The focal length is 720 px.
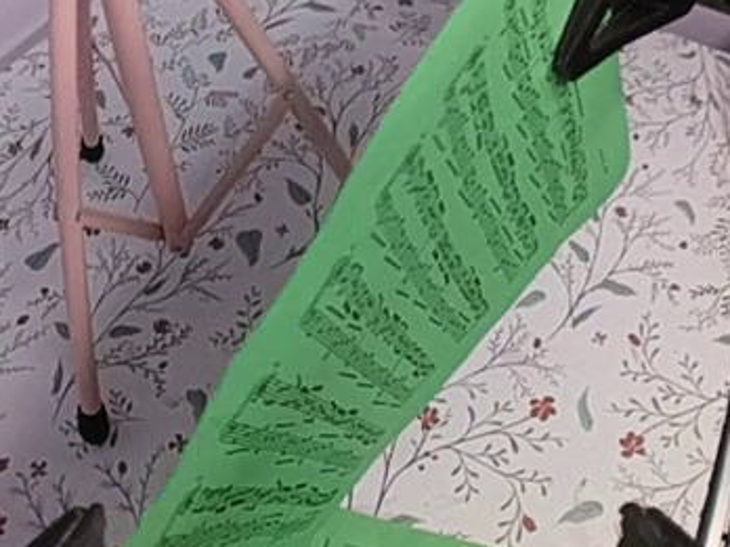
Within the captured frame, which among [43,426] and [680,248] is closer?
[43,426]

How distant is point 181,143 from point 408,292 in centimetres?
38.6

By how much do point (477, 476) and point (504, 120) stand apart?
0.803 feet

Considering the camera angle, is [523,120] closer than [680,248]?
Yes

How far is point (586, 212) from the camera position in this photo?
1.156ft

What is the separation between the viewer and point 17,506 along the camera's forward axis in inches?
15.43

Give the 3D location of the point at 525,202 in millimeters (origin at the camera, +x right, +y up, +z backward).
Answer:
(68, 29, -296)

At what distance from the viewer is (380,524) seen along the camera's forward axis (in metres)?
0.398

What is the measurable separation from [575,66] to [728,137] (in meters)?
0.424

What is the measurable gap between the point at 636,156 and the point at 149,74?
411 mm

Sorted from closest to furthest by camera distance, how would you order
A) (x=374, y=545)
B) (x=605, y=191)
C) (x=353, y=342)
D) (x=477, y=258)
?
1. (x=353, y=342)
2. (x=477, y=258)
3. (x=605, y=191)
4. (x=374, y=545)

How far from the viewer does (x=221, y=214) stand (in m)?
0.532

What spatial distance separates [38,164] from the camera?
559mm

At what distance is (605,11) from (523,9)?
4.8cm

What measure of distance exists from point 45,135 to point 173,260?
0.197 meters

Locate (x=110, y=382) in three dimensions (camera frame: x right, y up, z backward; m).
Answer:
(-0.166, -0.074, -0.447)

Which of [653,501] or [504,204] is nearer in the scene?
[504,204]

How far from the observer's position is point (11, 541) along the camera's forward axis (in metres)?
0.378

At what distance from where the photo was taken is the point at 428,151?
21.5 cm

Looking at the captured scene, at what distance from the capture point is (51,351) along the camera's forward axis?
45.8cm

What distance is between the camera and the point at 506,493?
0.410m

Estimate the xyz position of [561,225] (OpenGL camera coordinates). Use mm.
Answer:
(95, 22, -337)

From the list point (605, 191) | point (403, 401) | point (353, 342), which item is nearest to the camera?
point (353, 342)
